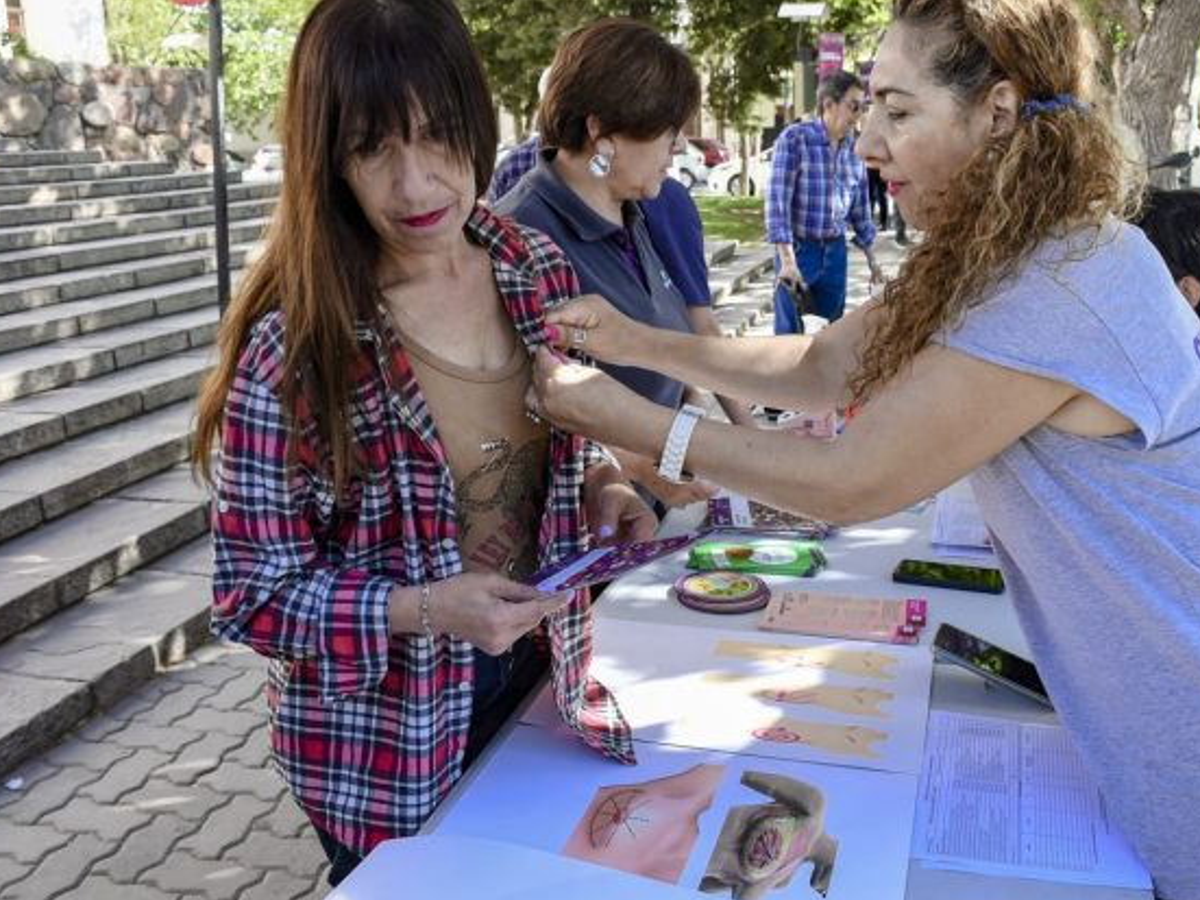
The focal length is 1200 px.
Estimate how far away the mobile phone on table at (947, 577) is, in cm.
225.4
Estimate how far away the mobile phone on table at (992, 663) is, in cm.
179.2
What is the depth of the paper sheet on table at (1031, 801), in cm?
147.8
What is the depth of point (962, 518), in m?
2.438
